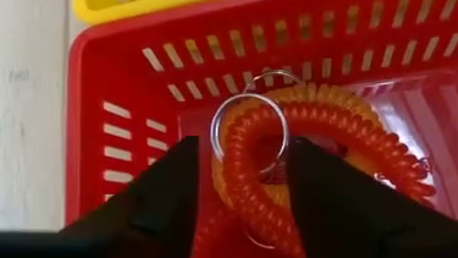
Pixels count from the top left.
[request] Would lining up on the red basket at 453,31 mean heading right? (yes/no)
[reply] Yes
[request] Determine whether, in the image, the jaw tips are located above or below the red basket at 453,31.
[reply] Below
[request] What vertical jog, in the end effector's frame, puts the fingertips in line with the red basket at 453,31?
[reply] Up by 1.1 in
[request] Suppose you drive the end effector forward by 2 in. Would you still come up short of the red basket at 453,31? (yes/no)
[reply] No
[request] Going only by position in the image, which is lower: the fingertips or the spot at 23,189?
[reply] The spot at 23,189
